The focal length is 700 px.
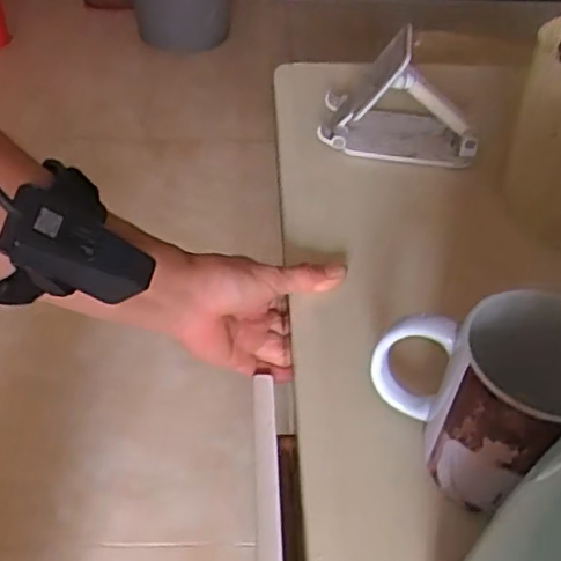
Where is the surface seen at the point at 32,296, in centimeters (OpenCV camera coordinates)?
(-12.8, 0.8, 35.5)

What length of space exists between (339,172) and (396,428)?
0.257 m

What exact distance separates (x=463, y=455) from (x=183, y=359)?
2.010 ft

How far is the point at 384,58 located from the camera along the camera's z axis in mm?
596

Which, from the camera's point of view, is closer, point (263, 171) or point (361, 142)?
point (361, 142)

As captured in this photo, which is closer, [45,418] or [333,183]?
[333,183]

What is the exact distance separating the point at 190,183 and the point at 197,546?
663 millimetres

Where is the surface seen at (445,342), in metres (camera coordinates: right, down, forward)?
(0.084, 0.032, 0.355)

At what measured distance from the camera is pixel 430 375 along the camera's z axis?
1.427 ft

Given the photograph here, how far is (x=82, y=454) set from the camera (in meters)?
0.857

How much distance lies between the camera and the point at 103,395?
0.912 metres

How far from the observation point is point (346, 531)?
0.386 m

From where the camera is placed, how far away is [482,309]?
35.0 cm

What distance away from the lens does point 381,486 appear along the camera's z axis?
39.4 cm

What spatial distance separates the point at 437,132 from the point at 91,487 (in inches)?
22.10

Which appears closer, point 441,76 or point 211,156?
point 441,76

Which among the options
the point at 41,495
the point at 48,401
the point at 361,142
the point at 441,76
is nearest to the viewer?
the point at 361,142

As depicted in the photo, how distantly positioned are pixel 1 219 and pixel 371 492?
0.246m

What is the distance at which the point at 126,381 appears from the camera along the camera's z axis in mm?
921

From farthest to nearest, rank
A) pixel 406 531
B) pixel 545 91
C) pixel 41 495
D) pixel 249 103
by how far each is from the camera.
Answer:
pixel 249 103 > pixel 41 495 > pixel 545 91 > pixel 406 531

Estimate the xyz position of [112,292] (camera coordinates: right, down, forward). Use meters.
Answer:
(-0.082, 0.006, 0.338)

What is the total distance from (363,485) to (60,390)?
63.1 cm

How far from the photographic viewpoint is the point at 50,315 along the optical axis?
992 millimetres
